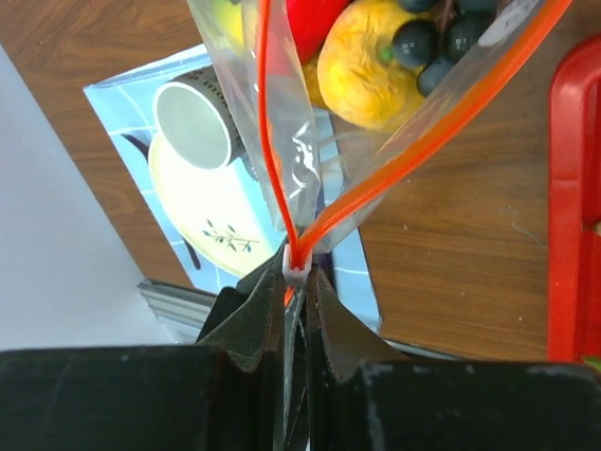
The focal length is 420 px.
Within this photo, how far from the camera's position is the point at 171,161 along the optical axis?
459mm

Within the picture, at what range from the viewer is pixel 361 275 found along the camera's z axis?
41.8 centimetres

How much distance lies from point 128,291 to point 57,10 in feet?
1.56

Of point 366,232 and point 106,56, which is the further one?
point 106,56

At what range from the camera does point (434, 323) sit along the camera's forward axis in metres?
0.41

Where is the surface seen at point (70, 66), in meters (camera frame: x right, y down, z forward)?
(-0.267, -0.185, 0.478)

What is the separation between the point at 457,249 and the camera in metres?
0.34

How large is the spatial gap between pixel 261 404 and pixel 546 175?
0.28m

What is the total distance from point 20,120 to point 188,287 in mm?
342

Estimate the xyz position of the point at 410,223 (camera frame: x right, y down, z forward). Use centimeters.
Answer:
(9.2, -0.1, 34.9)

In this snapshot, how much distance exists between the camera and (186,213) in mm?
507

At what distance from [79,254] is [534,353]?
29.34 inches

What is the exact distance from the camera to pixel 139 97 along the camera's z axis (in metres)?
0.43

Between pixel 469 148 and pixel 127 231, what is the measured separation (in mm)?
546

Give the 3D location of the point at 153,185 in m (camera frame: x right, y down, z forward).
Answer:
(-0.184, -0.050, 0.521)

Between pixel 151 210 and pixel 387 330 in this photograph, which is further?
pixel 151 210

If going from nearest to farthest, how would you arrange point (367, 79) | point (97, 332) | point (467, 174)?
point (367, 79) → point (467, 174) → point (97, 332)

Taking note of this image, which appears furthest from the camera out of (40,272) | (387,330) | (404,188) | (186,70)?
(40,272)

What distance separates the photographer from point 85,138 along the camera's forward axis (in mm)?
558

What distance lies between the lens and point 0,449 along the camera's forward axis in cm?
2.9

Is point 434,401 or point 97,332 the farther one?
point 97,332

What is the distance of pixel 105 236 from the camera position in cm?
70.3

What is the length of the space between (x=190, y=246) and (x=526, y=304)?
408mm
